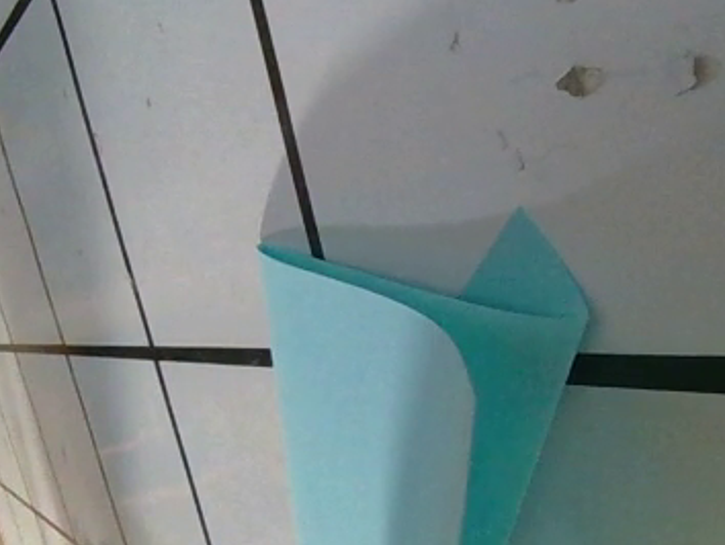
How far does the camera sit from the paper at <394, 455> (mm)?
127 mm

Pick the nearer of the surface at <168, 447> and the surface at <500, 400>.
the surface at <500, 400>

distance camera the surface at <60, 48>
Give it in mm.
223 mm

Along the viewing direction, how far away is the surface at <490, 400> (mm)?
103 mm

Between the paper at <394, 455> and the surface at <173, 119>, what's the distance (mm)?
88 mm

